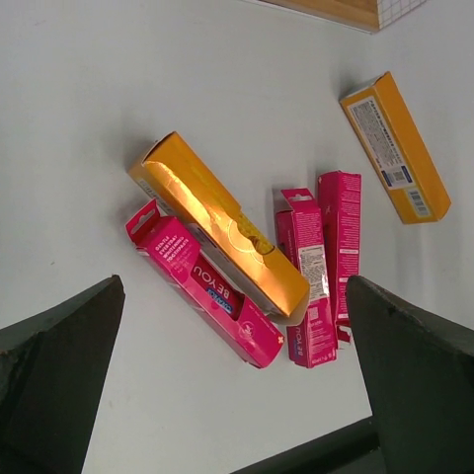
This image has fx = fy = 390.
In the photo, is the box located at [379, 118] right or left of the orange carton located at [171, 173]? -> Right.
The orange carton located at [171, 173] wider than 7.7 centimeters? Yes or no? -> No.
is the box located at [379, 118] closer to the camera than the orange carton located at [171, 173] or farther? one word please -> Farther.
